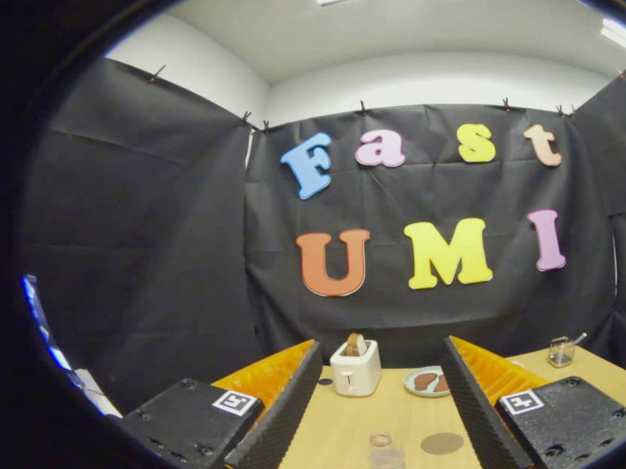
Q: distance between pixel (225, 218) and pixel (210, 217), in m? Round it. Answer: 0.08 m
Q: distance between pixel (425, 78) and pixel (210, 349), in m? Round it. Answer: 2.38 m
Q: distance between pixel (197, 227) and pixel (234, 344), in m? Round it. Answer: 0.58 m
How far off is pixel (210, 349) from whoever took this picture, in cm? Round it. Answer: 87 cm
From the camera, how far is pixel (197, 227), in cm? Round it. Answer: 98 cm
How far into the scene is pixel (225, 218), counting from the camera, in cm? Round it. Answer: 109 cm
